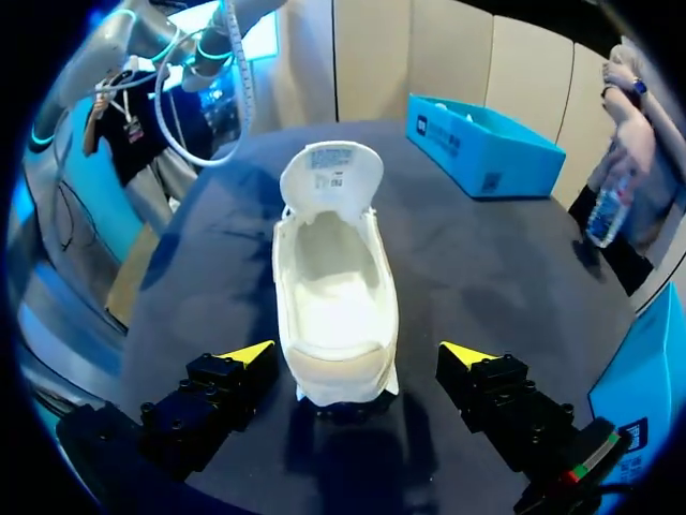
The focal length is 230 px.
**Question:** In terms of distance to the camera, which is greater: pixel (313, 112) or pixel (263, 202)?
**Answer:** pixel (313, 112)

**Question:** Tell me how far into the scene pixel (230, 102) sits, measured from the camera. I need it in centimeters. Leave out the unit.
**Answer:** 138.8

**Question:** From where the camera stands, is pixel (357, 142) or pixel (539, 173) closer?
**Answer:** pixel (539, 173)

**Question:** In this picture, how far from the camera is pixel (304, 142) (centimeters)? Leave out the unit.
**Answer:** 59.8

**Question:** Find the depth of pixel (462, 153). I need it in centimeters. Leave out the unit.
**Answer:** 38.0

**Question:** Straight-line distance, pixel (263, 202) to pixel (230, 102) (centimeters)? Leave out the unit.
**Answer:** 191.8

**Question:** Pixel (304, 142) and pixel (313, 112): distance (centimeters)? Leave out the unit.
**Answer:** 124.0

